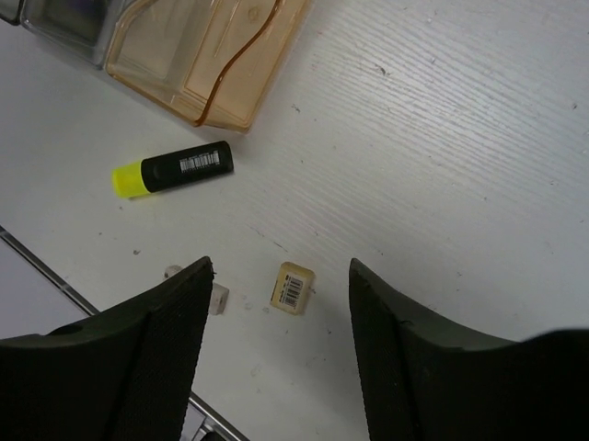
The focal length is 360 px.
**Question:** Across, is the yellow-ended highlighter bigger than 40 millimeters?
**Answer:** No

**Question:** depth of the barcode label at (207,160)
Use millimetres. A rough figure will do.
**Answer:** 266 millimeters

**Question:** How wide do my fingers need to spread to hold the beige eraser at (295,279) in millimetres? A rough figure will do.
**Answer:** 23 millimeters

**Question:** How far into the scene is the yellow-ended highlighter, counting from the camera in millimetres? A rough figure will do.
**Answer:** 270 millimeters

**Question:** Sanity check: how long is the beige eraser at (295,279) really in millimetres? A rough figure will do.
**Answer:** 34 millimeters

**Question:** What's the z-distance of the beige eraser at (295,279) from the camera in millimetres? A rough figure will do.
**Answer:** 252 millimeters

